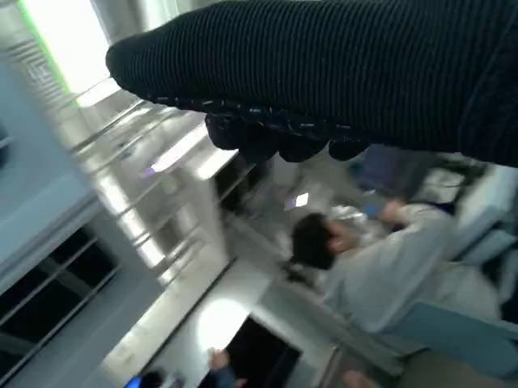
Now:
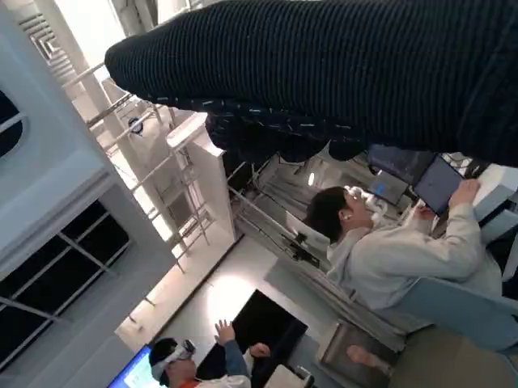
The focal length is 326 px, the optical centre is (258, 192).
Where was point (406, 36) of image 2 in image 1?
on the gripper
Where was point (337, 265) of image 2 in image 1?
[331, 289]
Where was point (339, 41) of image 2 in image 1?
on the gripper
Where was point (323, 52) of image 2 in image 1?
on the gripper
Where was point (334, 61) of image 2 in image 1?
on the gripper
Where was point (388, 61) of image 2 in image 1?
on the gripper
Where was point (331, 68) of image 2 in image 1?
on the gripper
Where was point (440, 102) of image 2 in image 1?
on the gripper
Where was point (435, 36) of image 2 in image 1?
on the gripper
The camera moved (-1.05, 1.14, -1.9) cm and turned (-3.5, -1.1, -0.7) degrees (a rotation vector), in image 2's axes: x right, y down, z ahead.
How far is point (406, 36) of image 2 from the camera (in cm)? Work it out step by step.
Same point in image 1: it moves with the camera, so can't triangulate
Depth: about 5.8 cm
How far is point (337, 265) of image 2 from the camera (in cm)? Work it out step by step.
Same point in image 1: (331, 289)
Lens distortion: small
With the camera's turn undone = (331, 289) rotated by (3.5, 1.1, 0.7) degrees = (335, 269)
Shift in y = 269 - 265 = 4 px, too small to triangulate
Depth: about 116.9 cm
